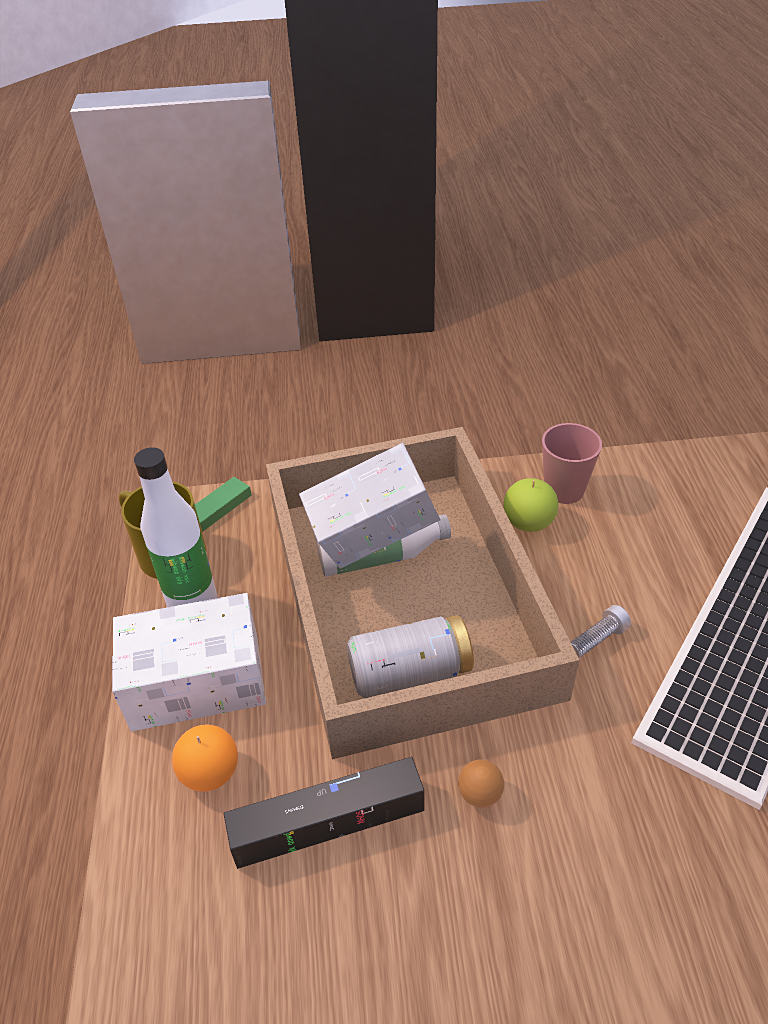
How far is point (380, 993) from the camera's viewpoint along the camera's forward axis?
0.726 metres

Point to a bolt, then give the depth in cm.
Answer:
(602, 629), 95.5 cm

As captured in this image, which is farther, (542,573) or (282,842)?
(542,573)

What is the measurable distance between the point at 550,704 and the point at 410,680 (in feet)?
0.501

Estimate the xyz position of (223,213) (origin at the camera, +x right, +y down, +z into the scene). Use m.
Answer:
(-0.402, -0.748, 2.160)

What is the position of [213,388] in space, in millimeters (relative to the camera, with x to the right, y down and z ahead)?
(-467, -338, 2360)

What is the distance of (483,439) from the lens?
7.133 feet

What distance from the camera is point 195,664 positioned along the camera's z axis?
874 mm

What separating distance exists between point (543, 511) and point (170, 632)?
462 mm

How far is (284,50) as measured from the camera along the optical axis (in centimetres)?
429.9

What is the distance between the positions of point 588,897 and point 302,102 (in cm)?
184.8

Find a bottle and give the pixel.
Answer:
(172, 535)

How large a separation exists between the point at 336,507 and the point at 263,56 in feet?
13.227

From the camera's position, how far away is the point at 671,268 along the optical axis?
8.933ft

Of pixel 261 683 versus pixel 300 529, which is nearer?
pixel 261 683

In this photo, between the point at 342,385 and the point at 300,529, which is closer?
the point at 300,529

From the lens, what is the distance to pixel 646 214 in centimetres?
297.8

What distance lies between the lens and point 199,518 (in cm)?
110.4

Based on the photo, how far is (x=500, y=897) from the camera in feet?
2.554
